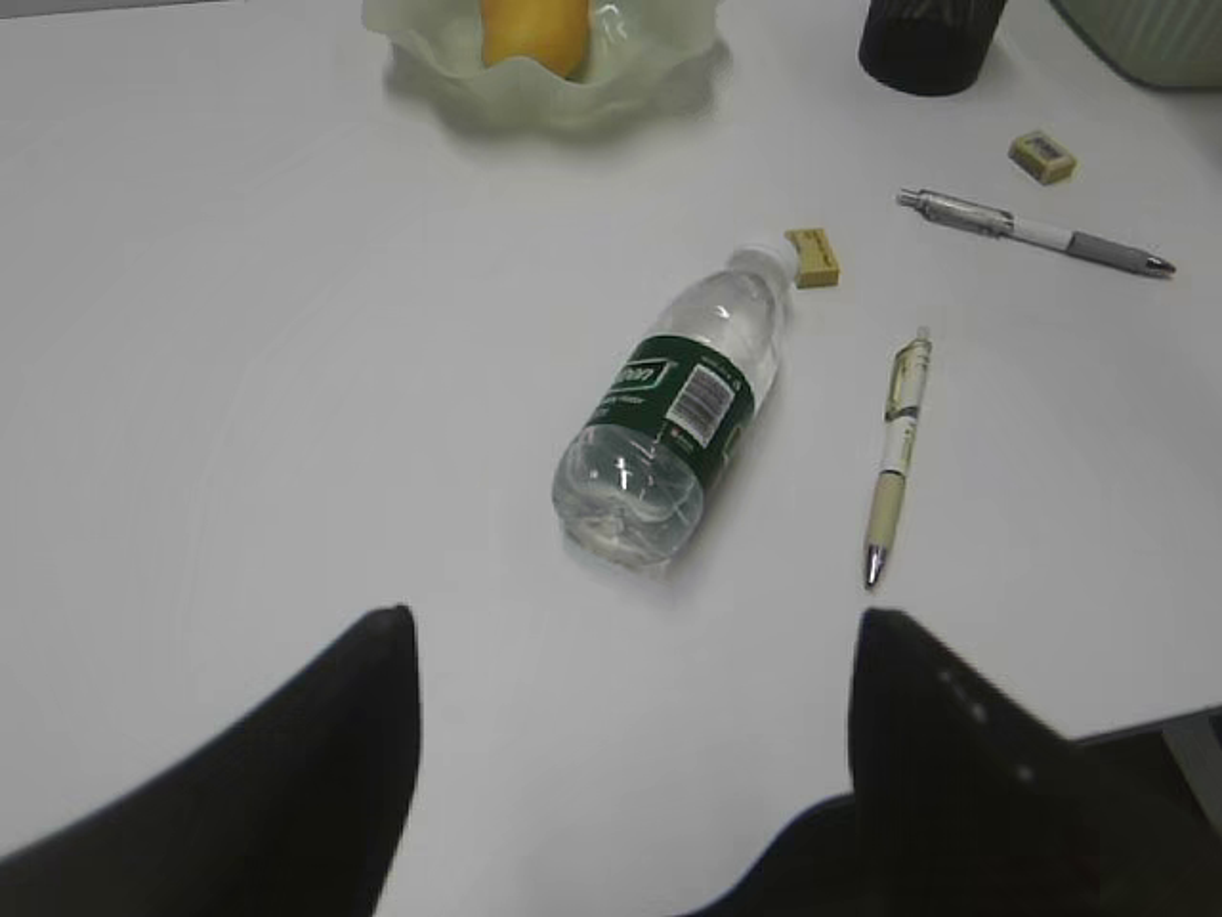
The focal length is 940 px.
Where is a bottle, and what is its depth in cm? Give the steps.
Position in the image: (667, 421)
Edge pixels: (621, 369), (742, 435)
Span in pixels = √((742 − 621)² + (435 − 369)²) = 138 px
True span ≈ 5.6 cm
Depth = focal length × true span / span in pixels = 940 × 5.6 / 138 = 38.1 cm
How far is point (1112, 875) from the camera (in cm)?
6.5
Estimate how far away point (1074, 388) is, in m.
0.447
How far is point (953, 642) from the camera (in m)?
0.367
